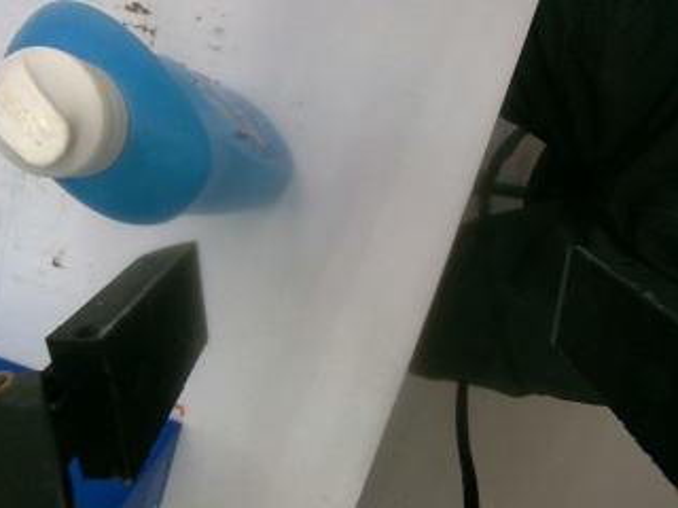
### what is distance of the surface at (172, 134) to the camera
Use inches. Just the number.
5.4

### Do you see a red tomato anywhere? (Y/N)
N

### Depth to the white cap, please. Use inches. Just the number.
4.2

### I need to know which of the surface at (399, 333) and the blue bottle located at (166, 149) is farther from the camera.
surface at (399, 333)

### For this image, determine the depth of the surface at (549, 358). Use inches. Just the number.
15.6

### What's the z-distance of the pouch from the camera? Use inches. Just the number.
not found

